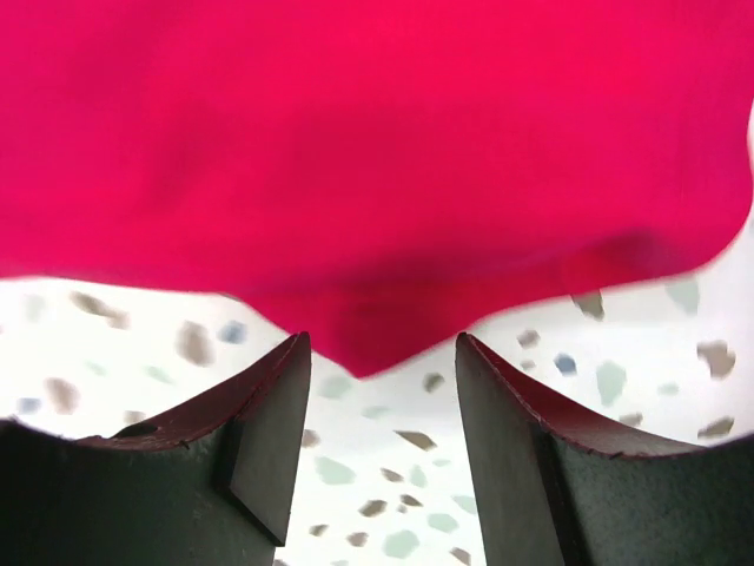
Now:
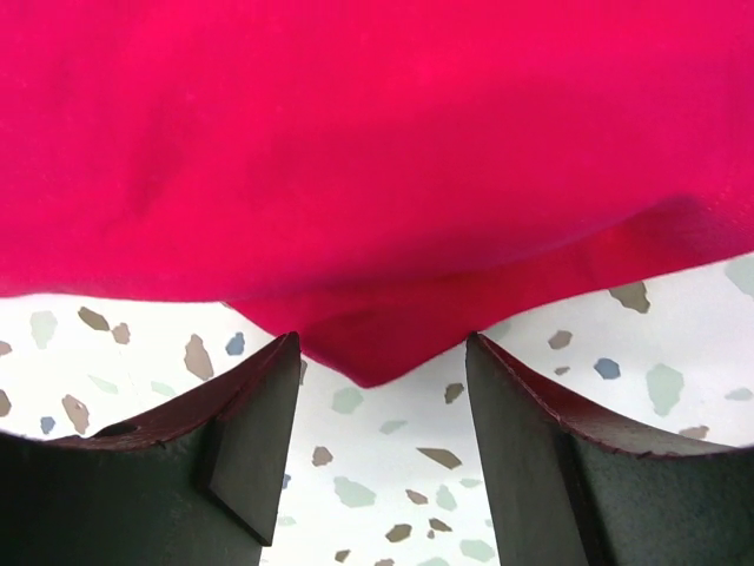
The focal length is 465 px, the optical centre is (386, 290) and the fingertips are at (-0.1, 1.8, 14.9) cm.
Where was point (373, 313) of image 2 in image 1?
[367, 311]
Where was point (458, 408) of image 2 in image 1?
[437, 397]
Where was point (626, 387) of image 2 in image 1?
[580, 381]
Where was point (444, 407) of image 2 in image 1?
[424, 395]
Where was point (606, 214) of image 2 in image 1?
[574, 234]
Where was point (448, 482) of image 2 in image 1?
[421, 462]
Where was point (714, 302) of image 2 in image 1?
[653, 309]
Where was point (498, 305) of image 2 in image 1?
[479, 308]
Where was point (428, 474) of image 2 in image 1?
[403, 455]
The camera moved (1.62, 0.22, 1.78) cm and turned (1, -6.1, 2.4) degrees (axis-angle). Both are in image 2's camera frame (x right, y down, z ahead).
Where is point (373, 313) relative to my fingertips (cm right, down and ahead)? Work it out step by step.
Match in image 1: (367, 311)
Lens distortion: small
Without the rotation = (367, 311) rotated by (-1, 6.1, -2.4) degrees = (418, 319)
Disparity in x = 418 - 373 = 45 px
Pixels from centre = 418 - 386 = 32 px
Depth = (focal length * move right - pixels from centre * move ahead) / disparity = (465 * 1.62 - 32 * 1.78) / 45 = (753.3 - 56.96) / 45 = 696.34 / 45 = 15.5 cm
Right of the camera = (x - centre x) * depth / focal length = (373 - 386) * 15.5 / 465 = -0.4 cm
Down from the camera = (y - centre y) * depth / focal length = (313 - 290) * 15.5 / 465 = 0.8 cm
From the fingertips = (right, down, depth) - fingertips = (-0.4, 0.8, 15.5) - (-0.1, 1.8, 14.9) = (-0.3, -1.0, 0.6) cm
Would the fingertips close on that exact spot? maybe
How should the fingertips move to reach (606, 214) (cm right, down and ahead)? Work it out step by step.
Match in image 1: (574, 234)
Lens distortion: small
Without the rotation = (574, 234) rotated by (-1, 6.1, -2.4) degrees = (631, 230)
Disparity in x = 631 - 606 = 25 px
Pixels from centre = 631 - 386 = 245 px
Depth = (focal length * move right - pixels from centre * move ahead) / disparity = (465 * 1.62 - 245 * 1.78) / 25 = (753.3 - 436.1) / 25 = 317.2 / 25 = 12.7 cm
Right of the camera = (x - centre x) * depth / focal length = (606 - 386) * 12.7 / 465 = 6.0 cm
Down from the camera = (y - centre y) * depth / focal length = (214 - 290) * 12.7 / 465 = -2.1 cm
From the fingertips = (right, down, depth) - fingertips = (6.0, -2.1, 12.7) - (-0.1, 1.8, 14.9) = (6.1, -3.9, -2.2) cm
Would the fingertips close on that exact spot? no
